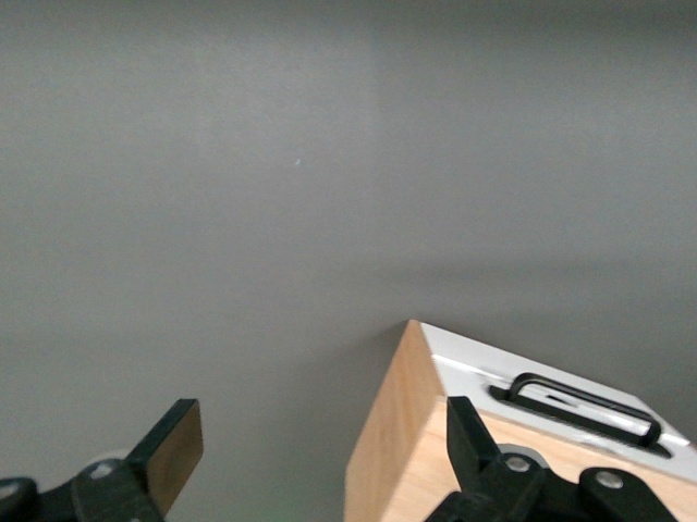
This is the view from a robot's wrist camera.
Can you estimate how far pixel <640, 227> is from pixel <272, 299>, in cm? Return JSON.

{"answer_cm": 49.3}

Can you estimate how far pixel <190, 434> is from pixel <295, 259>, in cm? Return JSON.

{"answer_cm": 42.3}

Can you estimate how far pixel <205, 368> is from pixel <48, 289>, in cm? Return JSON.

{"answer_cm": 23.8}

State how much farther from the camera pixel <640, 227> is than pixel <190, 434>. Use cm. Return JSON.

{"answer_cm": 40.1}

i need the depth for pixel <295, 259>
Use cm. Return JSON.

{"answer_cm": 55.9}

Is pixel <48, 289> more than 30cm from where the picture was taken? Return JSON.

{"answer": true}

